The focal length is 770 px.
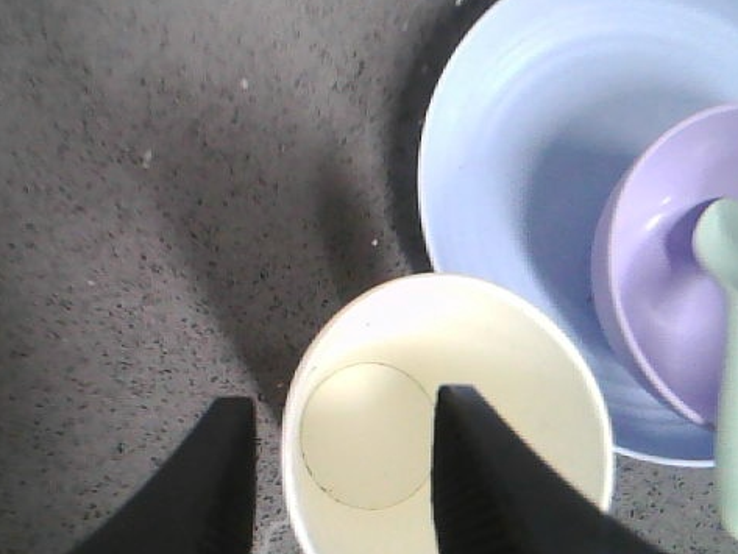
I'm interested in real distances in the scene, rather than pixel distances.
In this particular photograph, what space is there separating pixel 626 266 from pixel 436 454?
0.770 feet

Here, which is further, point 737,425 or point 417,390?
point 417,390

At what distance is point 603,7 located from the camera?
0.338 metres

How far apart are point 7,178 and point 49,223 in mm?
26

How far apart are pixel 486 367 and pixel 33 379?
0.573 feet

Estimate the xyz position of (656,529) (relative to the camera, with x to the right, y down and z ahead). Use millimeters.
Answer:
(116, 102, 324)

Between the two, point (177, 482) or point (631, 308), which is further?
point (631, 308)

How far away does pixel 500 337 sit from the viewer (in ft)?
0.751

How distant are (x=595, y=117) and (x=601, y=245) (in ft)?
0.242

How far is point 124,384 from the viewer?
0.990 feet

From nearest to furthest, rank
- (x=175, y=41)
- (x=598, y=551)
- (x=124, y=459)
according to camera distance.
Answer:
(x=598, y=551), (x=124, y=459), (x=175, y=41)

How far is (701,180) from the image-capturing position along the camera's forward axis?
1.122 ft

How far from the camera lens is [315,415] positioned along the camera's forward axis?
302 millimetres

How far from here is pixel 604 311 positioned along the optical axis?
0.972 feet

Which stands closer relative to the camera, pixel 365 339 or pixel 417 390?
pixel 365 339

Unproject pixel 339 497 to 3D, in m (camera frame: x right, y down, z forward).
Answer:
(-0.011, 0.083, 0.297)

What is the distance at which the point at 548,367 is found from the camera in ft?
0.716

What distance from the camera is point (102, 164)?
315 mm

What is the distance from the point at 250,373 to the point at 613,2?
22.3cm

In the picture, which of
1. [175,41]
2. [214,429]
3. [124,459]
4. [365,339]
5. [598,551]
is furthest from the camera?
[175,41]

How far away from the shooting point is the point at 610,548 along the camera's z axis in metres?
0.077

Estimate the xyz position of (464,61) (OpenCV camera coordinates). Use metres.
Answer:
(0.039, -0.087, 0.311)

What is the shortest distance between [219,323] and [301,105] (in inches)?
3.93
